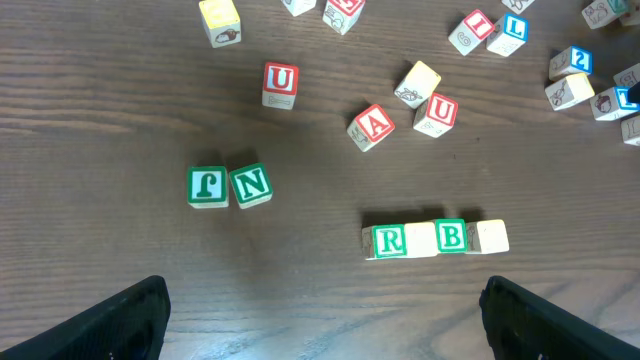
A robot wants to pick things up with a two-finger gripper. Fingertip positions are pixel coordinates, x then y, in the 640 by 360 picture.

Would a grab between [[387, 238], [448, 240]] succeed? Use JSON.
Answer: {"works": false, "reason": "too_narrow"}

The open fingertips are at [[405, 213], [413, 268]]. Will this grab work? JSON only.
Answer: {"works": true}

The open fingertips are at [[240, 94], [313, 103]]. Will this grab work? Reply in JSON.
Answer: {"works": true}

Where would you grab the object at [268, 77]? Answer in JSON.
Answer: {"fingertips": [[251, 87], [304, 95]]}

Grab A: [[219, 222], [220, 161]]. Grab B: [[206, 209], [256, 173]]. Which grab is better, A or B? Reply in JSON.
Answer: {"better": "A", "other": "too_narrow"}

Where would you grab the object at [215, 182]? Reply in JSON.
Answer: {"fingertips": [[230, 162], [233, 221]]}

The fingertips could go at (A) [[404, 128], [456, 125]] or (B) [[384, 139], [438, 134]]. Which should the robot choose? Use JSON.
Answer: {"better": "A", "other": "finger_hits_object"}

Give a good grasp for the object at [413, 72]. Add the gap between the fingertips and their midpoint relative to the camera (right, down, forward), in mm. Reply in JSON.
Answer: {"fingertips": [[395, 129], [455, 99]], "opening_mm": 84, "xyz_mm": [110, -71, 343]}

